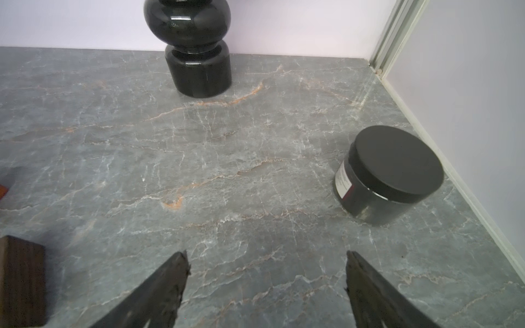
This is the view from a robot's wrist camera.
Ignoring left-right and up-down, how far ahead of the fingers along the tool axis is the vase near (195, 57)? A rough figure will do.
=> 8 inches.
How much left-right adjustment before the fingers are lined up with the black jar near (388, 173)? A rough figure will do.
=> 4 inches right.
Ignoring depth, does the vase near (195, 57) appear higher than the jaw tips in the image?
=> Yes.
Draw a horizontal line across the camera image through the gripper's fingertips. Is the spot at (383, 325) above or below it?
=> Below.
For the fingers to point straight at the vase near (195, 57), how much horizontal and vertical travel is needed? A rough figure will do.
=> 4 inches left; 4 inches up.
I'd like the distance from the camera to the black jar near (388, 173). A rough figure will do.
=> 6 inches.
